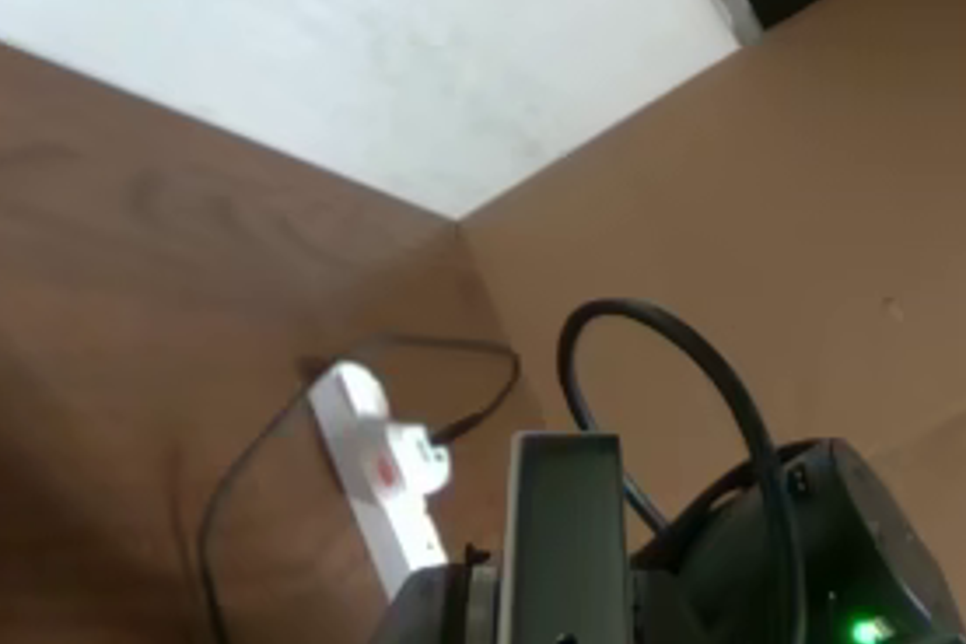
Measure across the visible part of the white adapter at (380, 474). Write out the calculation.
Actual size ≈ 7.1 cm
Endpoints: (343, 490), (443, 448)
Apparent size = √((443 - 343)² + (490 - 448)²) = 108 px
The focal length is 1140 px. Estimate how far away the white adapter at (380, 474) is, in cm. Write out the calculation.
Distance = focal length × actual size / apparent size = 1140 × 7.1 / 108 = 74.9 cm
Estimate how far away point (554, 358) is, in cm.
118.5
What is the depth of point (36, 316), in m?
0.57
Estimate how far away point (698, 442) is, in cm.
110.5
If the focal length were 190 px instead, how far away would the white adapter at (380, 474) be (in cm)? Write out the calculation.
Distance = focal length × actual size / apparent size = 190 × 7.1 / 108 = 12.5 cm
